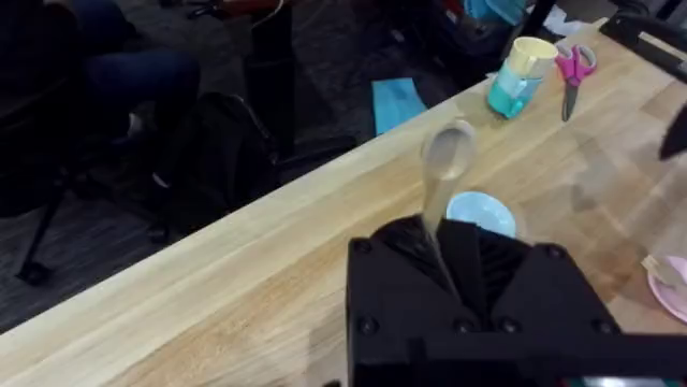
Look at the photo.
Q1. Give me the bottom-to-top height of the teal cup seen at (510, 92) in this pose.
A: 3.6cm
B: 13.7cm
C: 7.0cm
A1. C

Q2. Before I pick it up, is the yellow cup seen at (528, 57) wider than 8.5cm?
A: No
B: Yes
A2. A

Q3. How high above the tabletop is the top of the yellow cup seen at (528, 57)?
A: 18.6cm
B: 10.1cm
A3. B

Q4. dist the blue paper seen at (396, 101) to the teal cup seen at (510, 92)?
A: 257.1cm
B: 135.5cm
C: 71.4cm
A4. B

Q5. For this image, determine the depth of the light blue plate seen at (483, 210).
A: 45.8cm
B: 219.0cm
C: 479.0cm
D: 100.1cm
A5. A

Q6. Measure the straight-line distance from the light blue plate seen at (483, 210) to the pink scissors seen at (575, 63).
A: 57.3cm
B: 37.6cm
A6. B

